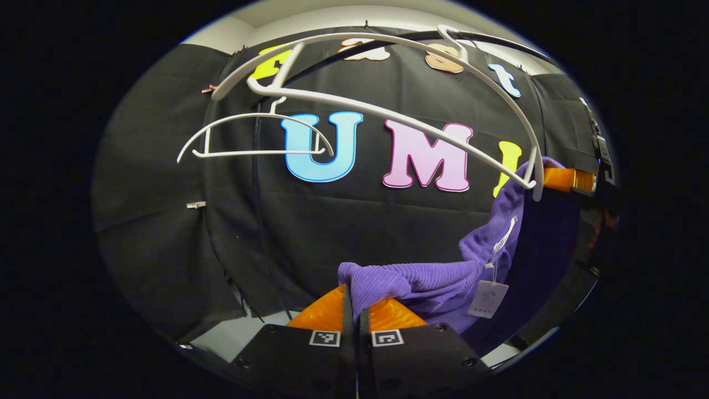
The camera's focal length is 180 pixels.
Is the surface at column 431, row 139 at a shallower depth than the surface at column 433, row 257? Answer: yes
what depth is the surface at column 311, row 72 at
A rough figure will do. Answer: 233 mm
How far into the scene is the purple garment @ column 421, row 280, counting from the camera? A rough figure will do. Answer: 130 mm
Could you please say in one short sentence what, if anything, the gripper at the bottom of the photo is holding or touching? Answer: It is holding part of a purple ribbed garment between its orange fingers.
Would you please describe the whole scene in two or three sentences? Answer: This is a round, wide-angle view of a space lined with dark fabric, with colourful cut-out letters fixed to the back. White hangers hang from a dark rail, and a purple ribbed garment with a tag is stretched between a gripper with orange fingers at the bottom and another orange object at the right.
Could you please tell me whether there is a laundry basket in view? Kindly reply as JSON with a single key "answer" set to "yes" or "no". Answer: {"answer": "no"}
